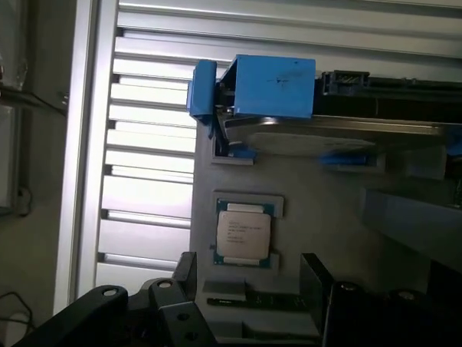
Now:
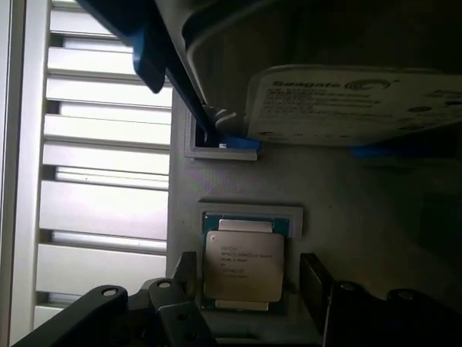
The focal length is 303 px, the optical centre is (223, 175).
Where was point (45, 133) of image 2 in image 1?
[107, 142]
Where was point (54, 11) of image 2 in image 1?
[116, 59]
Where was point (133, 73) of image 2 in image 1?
[170, 102]
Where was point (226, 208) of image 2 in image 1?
[232, 196]
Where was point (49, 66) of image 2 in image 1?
[111, 96]
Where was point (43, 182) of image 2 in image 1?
[105, 176]
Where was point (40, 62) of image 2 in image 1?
[105, 93]
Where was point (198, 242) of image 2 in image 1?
[212, 219]
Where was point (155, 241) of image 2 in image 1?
[183, 219]
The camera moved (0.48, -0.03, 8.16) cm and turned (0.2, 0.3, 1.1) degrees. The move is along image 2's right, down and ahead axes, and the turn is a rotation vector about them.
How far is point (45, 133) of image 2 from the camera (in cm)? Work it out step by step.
Same point in image 1: (107, 142)
Lens distortion: small
Without the rotation = (107, 142) rotated by (-0.2, -0.3, -1.1) degrees = (105, 145)
Parallax in x = 105 - 45 = 60 px
Pixels from centre = 105 - 223 = -118 px
Depth = (focal length * move right - pixels from centre * move ahead) / parallax = (303 * 0.48 - (-118) * 8.16) / 60 = (145.44 - (-962.88)) / 60 = 1108.32 / 60 = 18.5 cm
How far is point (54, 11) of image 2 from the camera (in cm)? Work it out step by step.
Same point in image 1: (116, 59)
Lens distortion: small
Without the rotation = (116, 59) rotated by (-0.2, -0.3, -1.1) degrees = (112, 62)
Parallax in x = 112 - 54 = 58 px
Pixels from centre = 112 - 223 = -111 px
Depth = (focal length * move right - pixels from centre * move ahead) / parallax = (303 * 0.48 - (-111) * 8.16) / 58 = (145.44 - (-905.76)) / 58 = 1051.2 / 58 = 18.1 cm
